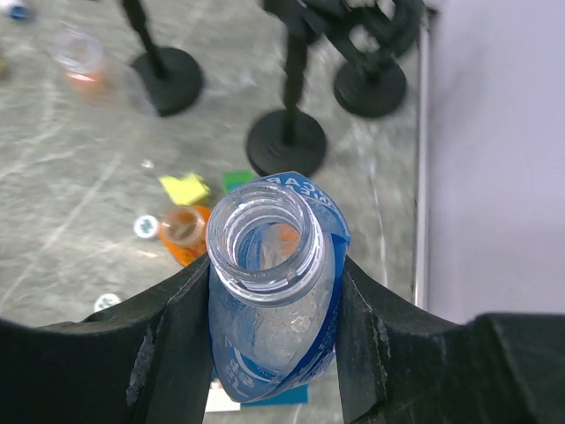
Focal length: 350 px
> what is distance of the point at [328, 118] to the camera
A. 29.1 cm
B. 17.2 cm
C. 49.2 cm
C. 49.2 cm
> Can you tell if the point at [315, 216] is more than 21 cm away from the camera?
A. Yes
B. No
B. No
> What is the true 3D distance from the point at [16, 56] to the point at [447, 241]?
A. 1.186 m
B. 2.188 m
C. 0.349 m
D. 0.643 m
D. 0.643 m
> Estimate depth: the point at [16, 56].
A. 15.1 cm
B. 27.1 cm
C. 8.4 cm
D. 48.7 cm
D. 48.7 cm
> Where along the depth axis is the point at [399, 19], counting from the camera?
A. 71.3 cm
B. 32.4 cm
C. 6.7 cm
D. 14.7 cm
B. 32.4 cm
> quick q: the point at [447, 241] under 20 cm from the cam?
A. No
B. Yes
A. No
